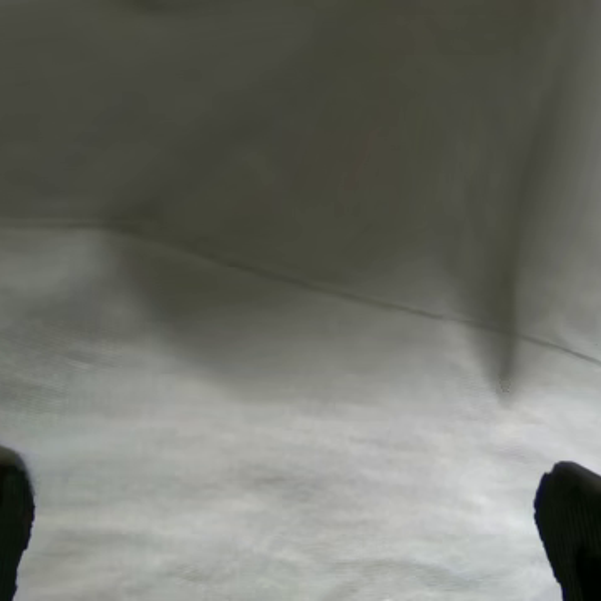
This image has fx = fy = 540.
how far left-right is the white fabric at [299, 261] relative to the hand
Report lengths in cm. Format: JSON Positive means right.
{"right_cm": 0.3}
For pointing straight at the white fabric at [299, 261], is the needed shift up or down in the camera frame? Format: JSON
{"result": "up"}
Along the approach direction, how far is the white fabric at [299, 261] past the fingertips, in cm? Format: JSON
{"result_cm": 1.5}
